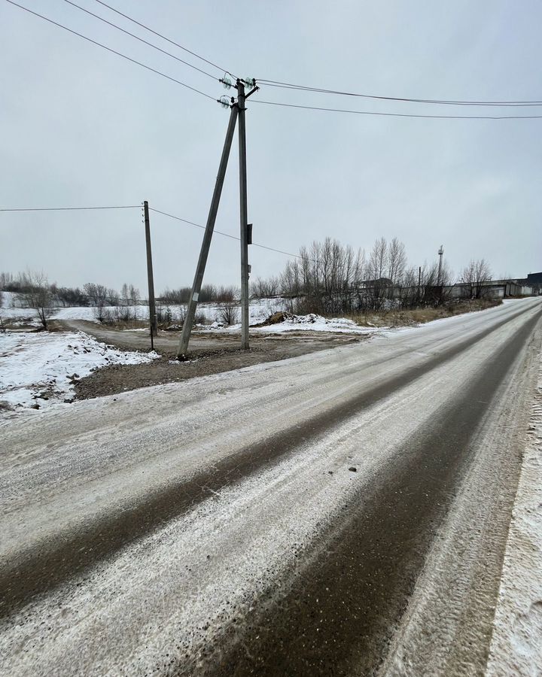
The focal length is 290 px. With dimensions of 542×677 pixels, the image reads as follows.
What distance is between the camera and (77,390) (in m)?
5.03

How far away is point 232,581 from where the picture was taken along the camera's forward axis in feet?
4.98

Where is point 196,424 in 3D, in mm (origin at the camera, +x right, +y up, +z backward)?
(-922, -1061, -3510)

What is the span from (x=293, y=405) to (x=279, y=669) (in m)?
3.04

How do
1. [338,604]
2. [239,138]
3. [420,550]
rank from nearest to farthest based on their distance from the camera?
[338,604] < [420,550] < [239,138]

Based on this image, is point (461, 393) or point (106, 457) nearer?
point (106, 457)

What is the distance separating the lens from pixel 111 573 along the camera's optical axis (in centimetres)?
157

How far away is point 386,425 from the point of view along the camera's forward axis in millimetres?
3416

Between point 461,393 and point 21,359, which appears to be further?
point 21,359

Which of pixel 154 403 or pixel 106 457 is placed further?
pixel 154 403

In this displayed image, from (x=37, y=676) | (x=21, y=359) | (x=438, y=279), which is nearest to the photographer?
(x=37, y=676)

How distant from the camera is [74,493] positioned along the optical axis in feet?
7.39

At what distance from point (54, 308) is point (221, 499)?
7149 centimetres

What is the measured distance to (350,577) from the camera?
5.06 feet

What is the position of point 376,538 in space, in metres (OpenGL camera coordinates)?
(0.67, -1.27, -1.80)

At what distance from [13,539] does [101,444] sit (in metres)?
1.26

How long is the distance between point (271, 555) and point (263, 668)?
0.54 meters

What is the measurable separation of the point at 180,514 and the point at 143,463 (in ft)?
2.83

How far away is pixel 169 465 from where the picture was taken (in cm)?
263

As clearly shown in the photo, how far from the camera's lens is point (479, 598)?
4.67 feet

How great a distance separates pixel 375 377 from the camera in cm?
558

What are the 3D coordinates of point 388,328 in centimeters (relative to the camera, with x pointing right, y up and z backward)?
(703, 61, -1712)

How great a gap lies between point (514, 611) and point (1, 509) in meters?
3.21
